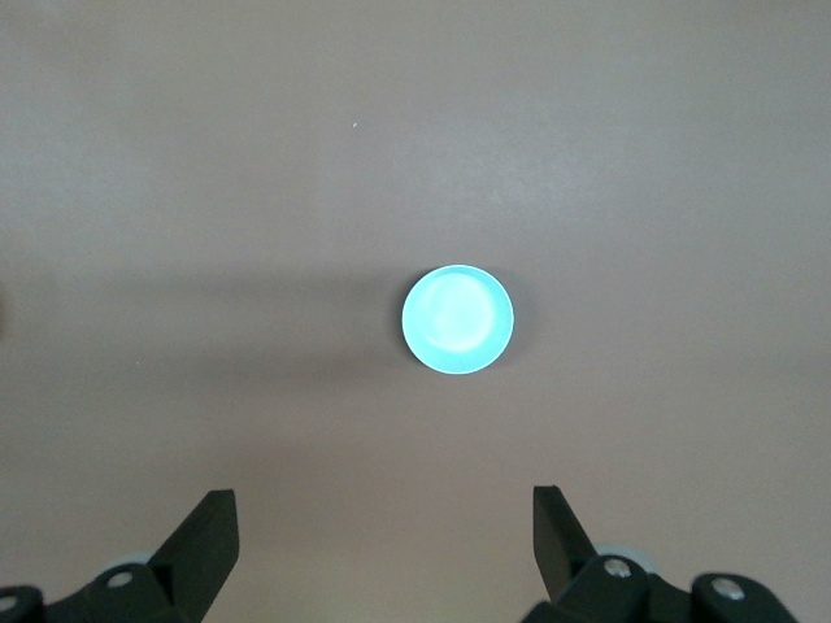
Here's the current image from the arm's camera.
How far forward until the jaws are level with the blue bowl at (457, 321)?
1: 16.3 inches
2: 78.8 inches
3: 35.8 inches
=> 1
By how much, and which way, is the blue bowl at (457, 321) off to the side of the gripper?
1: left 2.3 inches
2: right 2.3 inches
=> 2
